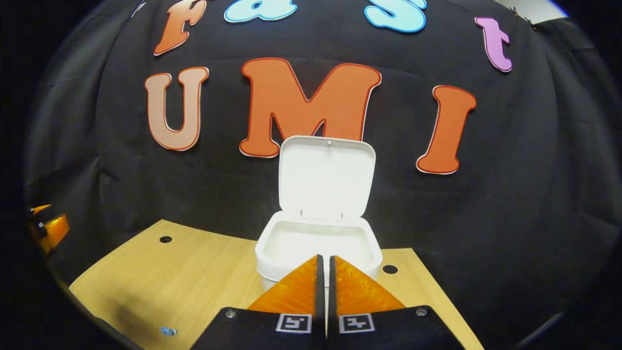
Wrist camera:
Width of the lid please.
18.3 cm
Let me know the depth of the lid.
39.2 cm
